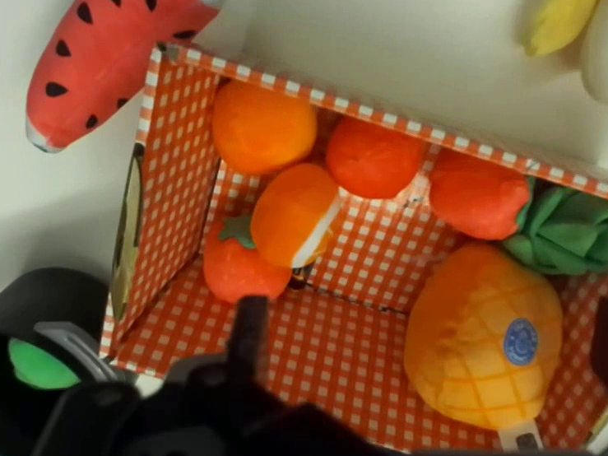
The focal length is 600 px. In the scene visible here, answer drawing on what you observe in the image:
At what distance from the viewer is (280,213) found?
0.309 meters

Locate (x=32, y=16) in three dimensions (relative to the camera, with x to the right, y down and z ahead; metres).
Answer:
(-0.154, -0.120, 0.347)

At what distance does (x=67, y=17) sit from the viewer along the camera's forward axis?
1.008 ft

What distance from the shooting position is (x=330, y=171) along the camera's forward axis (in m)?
0.323

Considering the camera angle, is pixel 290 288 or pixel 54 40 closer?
pixel 54 40

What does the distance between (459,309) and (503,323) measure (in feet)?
0.076

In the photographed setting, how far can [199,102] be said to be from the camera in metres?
0.302

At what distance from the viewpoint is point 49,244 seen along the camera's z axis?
420 millimetres

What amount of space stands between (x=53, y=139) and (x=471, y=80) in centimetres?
22.9

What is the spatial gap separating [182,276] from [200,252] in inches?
1.02

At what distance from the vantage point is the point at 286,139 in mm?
311

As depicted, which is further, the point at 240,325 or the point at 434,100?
the point at 434,100

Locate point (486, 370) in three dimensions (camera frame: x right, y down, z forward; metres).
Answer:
(0.094, 0.073, 0.307)

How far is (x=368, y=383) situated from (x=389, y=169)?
0.137 m

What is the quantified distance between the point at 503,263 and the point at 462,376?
6.7 cm

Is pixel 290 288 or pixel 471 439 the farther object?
pixel 290 288

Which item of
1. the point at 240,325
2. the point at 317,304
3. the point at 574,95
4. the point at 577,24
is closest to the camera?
the point at 240,325

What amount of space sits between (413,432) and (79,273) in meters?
0.246

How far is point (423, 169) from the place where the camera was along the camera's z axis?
356 millimetres

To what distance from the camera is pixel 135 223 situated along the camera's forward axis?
284mm

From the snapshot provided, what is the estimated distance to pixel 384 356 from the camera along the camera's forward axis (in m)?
0.383

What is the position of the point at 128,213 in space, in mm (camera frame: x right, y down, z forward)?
(-80, -7, 278)

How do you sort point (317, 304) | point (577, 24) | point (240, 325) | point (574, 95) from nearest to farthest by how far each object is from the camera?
point (240, 325), point (577, 24), point (574, 95), point (317, 304)
